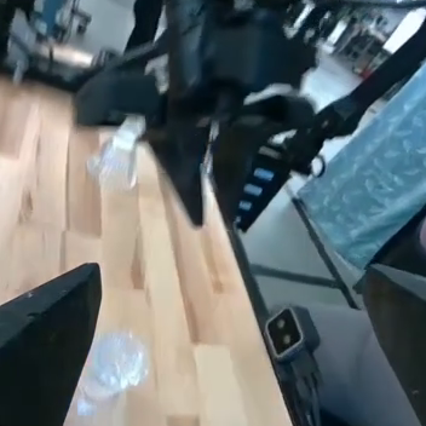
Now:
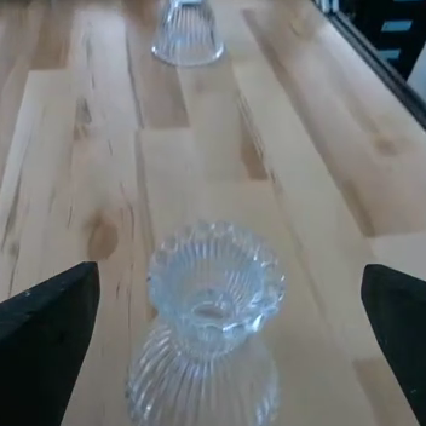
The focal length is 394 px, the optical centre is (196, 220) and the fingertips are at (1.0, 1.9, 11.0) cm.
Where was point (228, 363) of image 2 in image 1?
[108, 404]
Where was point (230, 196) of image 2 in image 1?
[118, 297]
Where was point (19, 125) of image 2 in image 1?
out of view
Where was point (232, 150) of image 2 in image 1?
[126, 264]
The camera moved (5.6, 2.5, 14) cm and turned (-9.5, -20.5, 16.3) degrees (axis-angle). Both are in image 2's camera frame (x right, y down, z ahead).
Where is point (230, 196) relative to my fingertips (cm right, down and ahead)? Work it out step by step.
In image 1: (118, 297)
Lens distortion: small
Corrected for the turn = (118, 297) rotated by (9.5, 20.5, -16.3) degrees = (274, 229)
Disparity in x = 274 − 230 = 44 px
Pixels from centre = 274 − 196 = 78 px
Depth = (focal length × move right − pixels from centre × move ahead) ÷ disparity = (394 × 5.6 − 78 × 14) ÷ 44 = (2206.4 − 1092) ÷ 44 = 1114.4 ÷ 44 = 25.3 cm
Right of the camera = (x − centre x) × depth ÷ focal length = (230 − 196) × 25.3 ÷ 394 = 2.2 cm
Down from the camera = (y − centre y) × depth ÷ focal length = (196 − 220) × 25.3 ÷ 394 = -1.5 cm
From the fingertips = (right, down, depth) − fingertips = (2.2, -1.5, 25.3) − (1.0, 1.9, 11.0) = (1.2, -3.4, 14.3) cm
Between the fingers? no
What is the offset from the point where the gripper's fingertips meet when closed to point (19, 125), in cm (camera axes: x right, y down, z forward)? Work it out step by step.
In image 1: out of view, so can't triangulate
Depth ≈ 30.0 cm
Right of the camera = (x − centre x) × depth ÷ focal length = (19 − 196) × 30.0 ÷ 394 = -13.5 cm
Down from the camera = (y − centre y) × depth ÷ focal length = (125 − 220) × 30.0 ÷ 394 = -7.2 cm
From the fingertips = (right, down, depth) − fingertips = (-13.5, -7.2, 30.0) − (1.0, 1.9, 11.0) = (-14.5, -9.1, 19.0) cm
Between the fingers? no
